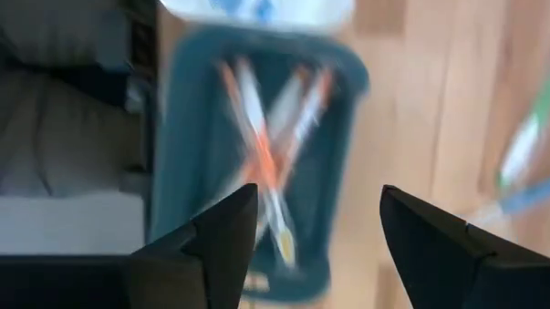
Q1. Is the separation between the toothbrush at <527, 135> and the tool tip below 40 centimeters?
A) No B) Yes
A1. B

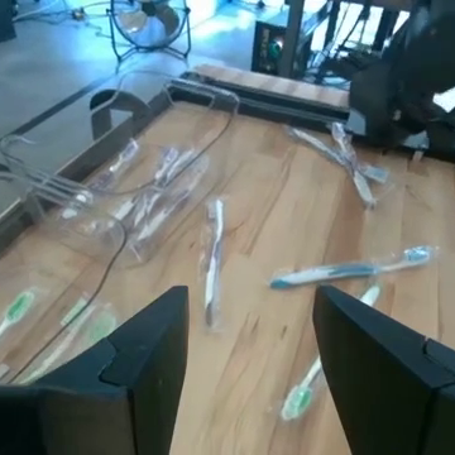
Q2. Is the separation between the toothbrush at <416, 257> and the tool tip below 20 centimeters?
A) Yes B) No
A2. B

